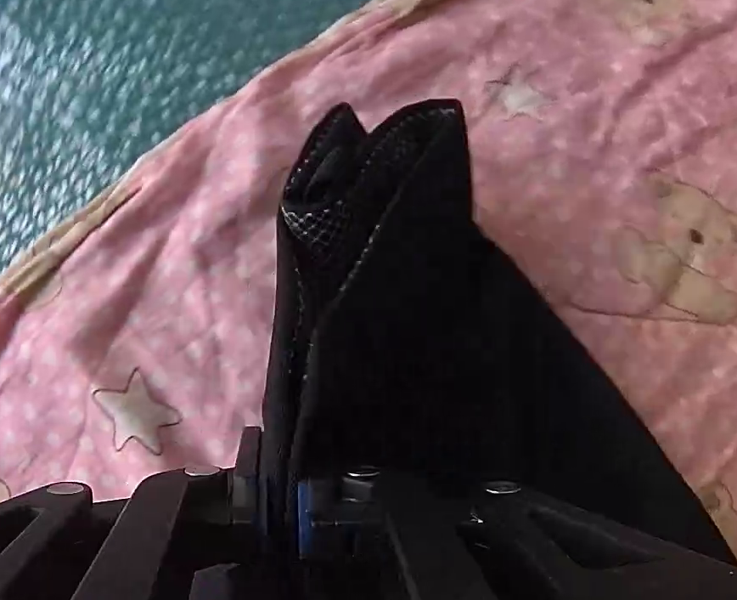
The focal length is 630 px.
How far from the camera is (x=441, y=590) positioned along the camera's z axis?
6.3 cm

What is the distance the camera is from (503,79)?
0.27 m

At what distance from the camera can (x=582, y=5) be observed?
0.28m

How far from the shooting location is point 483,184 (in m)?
0.26
